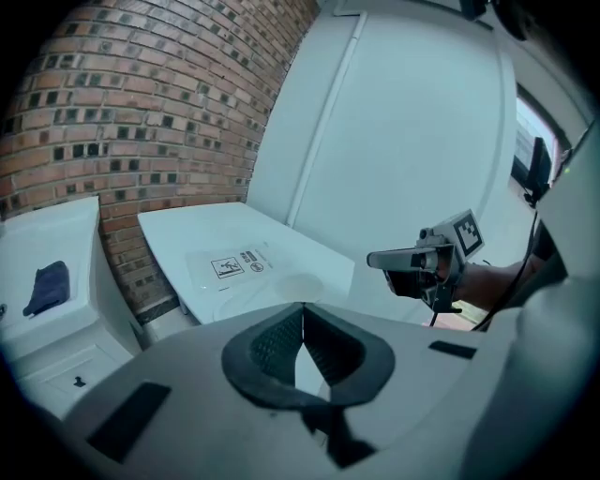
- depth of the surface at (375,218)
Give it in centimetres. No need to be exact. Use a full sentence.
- The camera sees the surface at (375,218) at a depth of 65 centimetres.
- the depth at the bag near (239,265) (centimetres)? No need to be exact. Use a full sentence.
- Along the camera's viewing axis, the bag near (239,265) is 39 centimetres out.
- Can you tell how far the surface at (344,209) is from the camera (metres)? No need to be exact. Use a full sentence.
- The estimated depth of the surface at (344,209) from the camera is 0.71 metres.
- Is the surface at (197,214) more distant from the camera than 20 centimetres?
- yes
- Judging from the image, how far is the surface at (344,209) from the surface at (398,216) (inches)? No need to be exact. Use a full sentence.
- The real-world distance between the surface at (344,209) and the surface at (398,216) is approximately 11 inches.
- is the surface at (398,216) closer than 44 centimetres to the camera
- no
